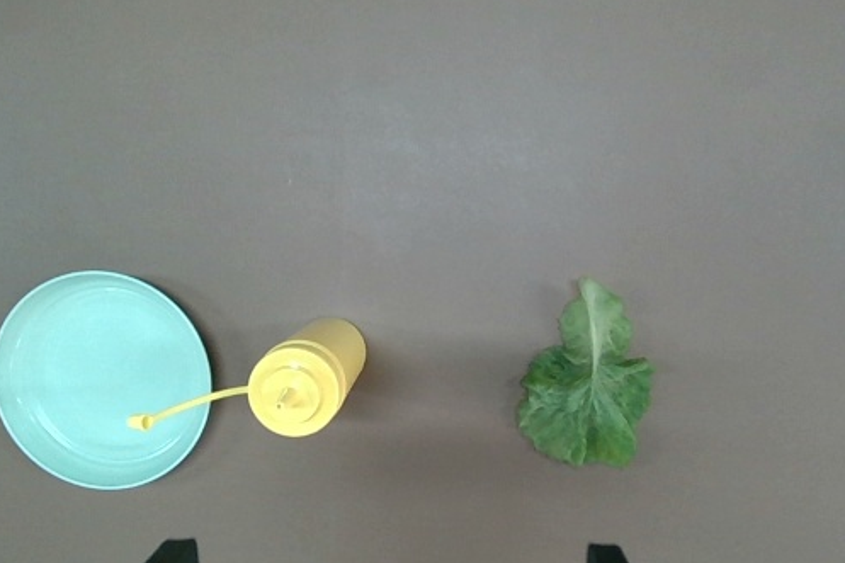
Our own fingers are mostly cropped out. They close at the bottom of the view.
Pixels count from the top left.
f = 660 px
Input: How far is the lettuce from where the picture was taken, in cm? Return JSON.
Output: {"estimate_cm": 58.4}
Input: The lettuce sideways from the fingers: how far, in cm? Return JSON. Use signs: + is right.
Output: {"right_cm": 14.0}
